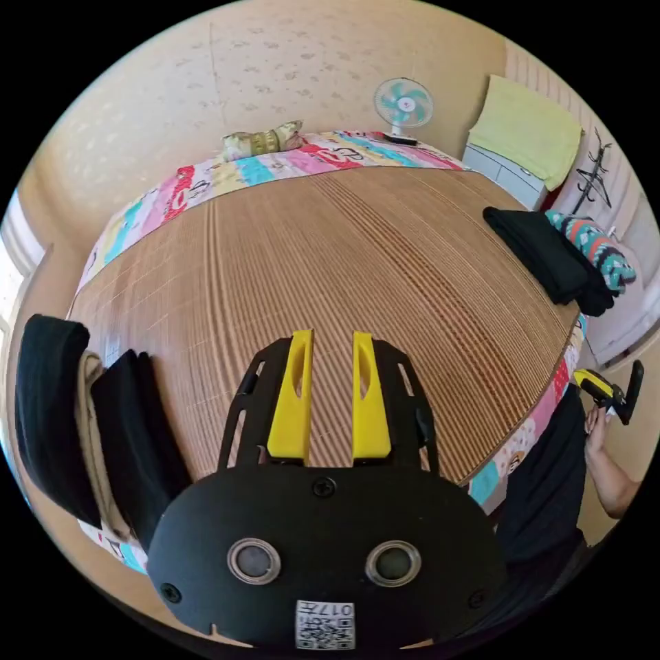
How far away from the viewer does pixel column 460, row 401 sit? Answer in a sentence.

Pixel column 460, row 401 appears at a camera distance of 0.274 m.

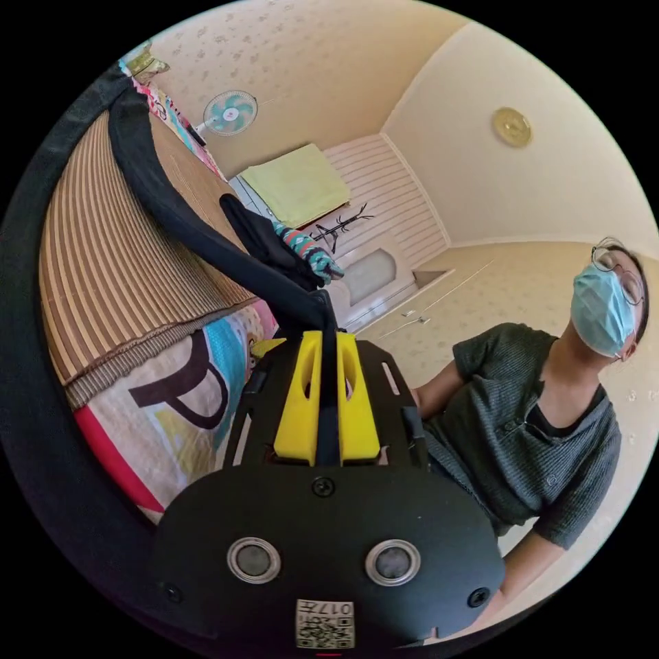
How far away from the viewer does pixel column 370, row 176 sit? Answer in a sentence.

Pixel column 370, row 176 appears at a camera distance of 2.576 m.

